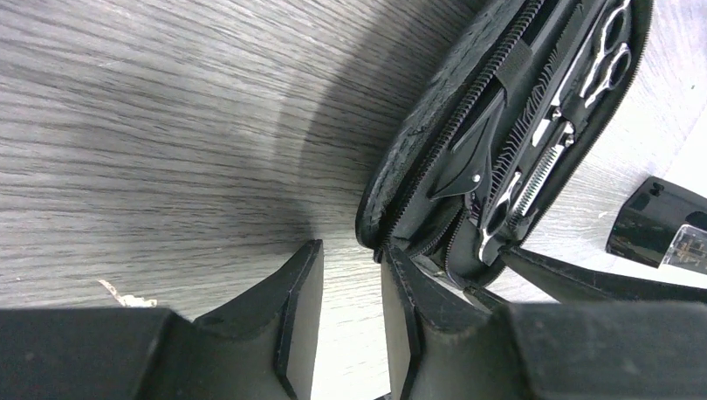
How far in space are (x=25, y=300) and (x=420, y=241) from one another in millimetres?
144

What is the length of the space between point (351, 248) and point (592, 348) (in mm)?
138

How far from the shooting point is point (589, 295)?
0.165m

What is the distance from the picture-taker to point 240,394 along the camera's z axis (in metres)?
0.053

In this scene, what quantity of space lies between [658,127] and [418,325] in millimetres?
538

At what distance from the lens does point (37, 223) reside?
0.290 ft

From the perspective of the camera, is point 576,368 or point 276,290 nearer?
point 576,368

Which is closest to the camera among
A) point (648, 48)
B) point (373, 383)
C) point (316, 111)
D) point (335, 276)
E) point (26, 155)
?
point (26, 155)

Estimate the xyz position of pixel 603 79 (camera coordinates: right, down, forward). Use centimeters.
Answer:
(15.7, -7.6, 23.3)

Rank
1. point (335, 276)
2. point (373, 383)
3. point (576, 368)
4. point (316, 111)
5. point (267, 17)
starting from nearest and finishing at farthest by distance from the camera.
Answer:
point (576, 368) → point (267, 17) → point (316, 111) → point (335, 276) → point (373, 383)

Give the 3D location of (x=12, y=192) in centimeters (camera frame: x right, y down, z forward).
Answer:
(-7.5, -0.2, 8.3)

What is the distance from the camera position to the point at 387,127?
15.1 cm

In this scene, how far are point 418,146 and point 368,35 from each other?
4.6cm

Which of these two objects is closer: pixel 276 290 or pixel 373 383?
pixel 276 290

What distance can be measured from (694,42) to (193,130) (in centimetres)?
52.6

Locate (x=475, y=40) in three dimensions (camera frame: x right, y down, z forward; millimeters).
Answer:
(48, -63, 149)

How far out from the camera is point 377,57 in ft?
0.436

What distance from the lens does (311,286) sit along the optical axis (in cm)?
10.6

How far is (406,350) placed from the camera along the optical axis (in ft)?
0.229

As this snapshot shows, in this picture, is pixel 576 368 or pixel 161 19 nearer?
pixel 576 368

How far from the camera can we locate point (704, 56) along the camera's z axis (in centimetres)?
45.7

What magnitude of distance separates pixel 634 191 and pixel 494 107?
487 mm

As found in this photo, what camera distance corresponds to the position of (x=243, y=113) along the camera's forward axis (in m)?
0.110
